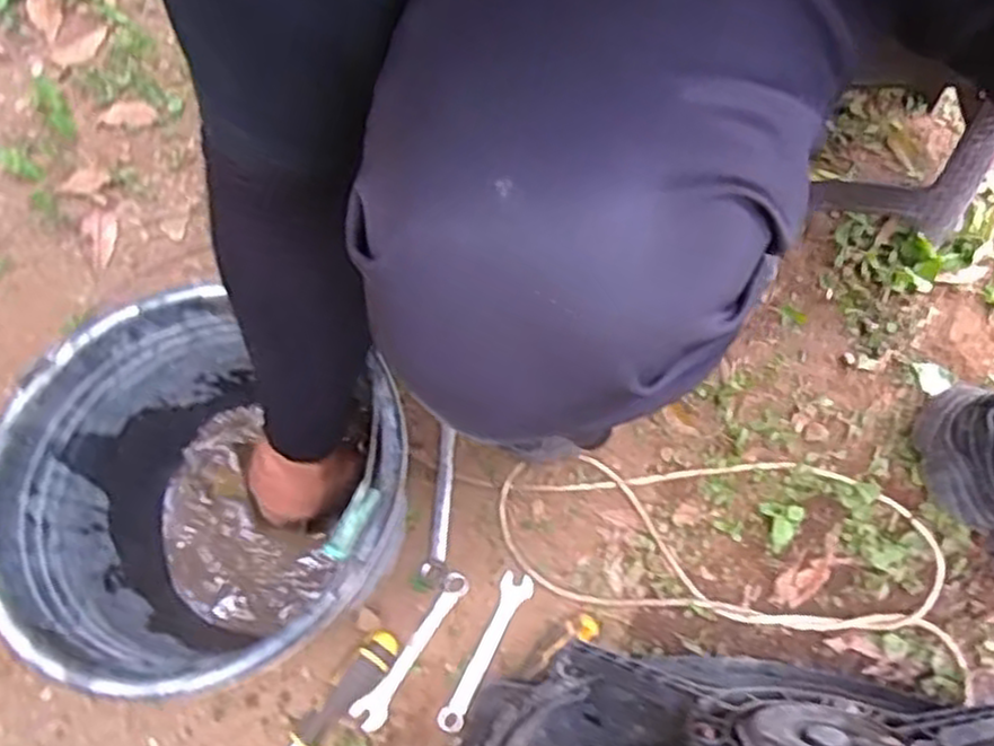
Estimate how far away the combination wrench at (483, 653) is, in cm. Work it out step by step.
Edges: (523, 574), (443, 733)
True span across the line of sight ≈ 15.7 cm
Span in pixels = √((523 − 443)² + (733 − 574)²) = 178 px
Focal length ≈ 800 px
Depth = focal length × true span ÷ span in pixels = 800 × 15.7 ÷ 178 = 70.6 cm
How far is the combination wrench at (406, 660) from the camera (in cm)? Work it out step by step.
Edges: (466, 579), (359, 728)
True span across the line of sight ≈ 16.2 cm
Span in pixels = √((466 − 359)² + (728 − 579)²) = 183 px
Depth = focal length × true span ÷ span in pixels = 800 × 16.2 ÷ 183 = 70.8 cm
